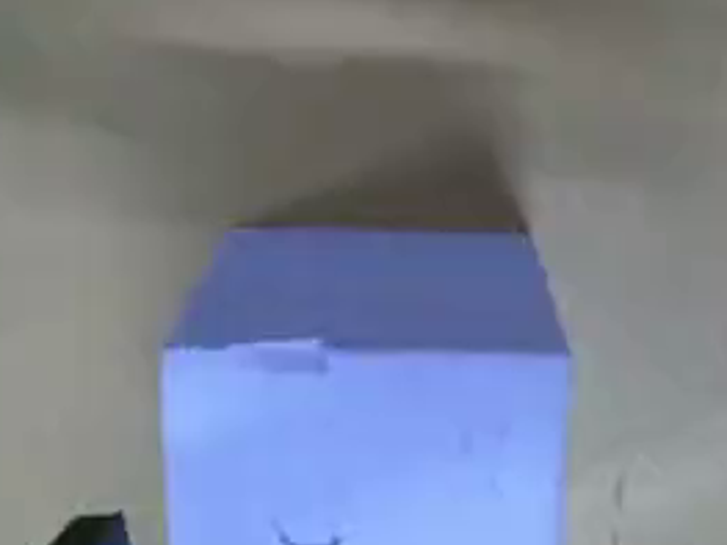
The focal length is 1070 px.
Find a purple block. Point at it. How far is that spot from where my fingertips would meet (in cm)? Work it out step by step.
Where the fingertips would meet: pixel (456, 524), depth ~ 15.6 cm
Purple block: pixel (366, 385), depth ~ 14.4 cm
Ahead = object depth - fingertip depth = 14.4 - 15.6 = -1.2 cm
Right of the fingertips ~ -1.2 cm
Down from the fingertips ~ -2.3 cm
Total distance = sqrt(ahead**2 + right**2 + down**2) = sqrt((-1.2)**2 + (-1.2)**2 + (-2.3)**2) = 2.9 cm
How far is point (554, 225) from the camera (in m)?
0.21
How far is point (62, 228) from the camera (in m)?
0.20
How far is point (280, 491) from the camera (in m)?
0.14
